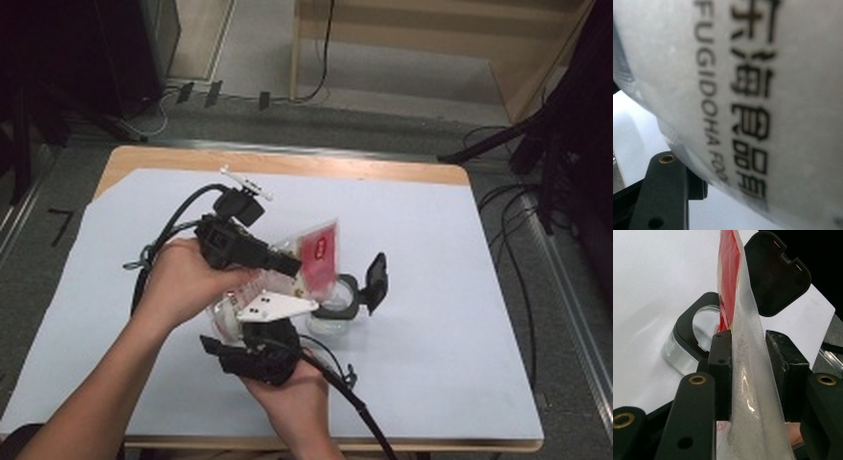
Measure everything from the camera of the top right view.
From the camera's point of view, is the spot at (623, 162) more than 100mm away? Answer yes or no.
Answer: yes
Can you tell if the spot at (613, 166) is closer to the camera than the spot at (664, 166)? Answer yes or no.
Answer: no
How far from the spot at (623, 162) is the spot at (653, 149) in millimetres?
Answer: Estimated: 42mm.
